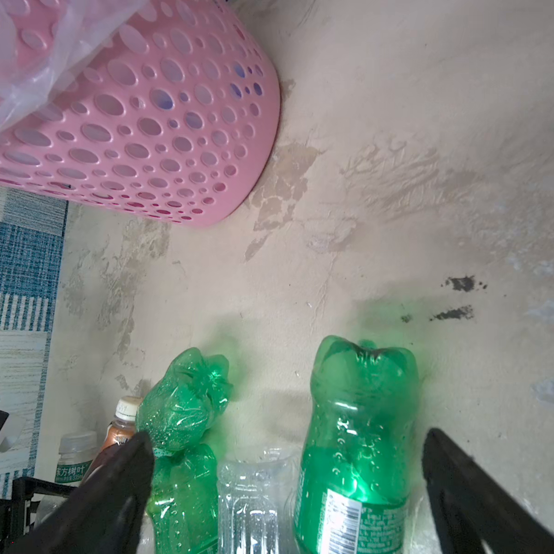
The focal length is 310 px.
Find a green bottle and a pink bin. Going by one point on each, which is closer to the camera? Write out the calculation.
Green bottle: at (364, 382), depth: about 16.3 cm
Pink bin: at (154, 135), depth: about 22.4 cm
Comparison: 16.3 < 22.4
Closer to the camera: green bottle
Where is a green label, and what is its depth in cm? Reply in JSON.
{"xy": [68, 474], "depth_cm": 38.5}
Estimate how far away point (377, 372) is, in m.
0.163
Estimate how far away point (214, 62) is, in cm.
23.4
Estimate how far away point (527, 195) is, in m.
0.174
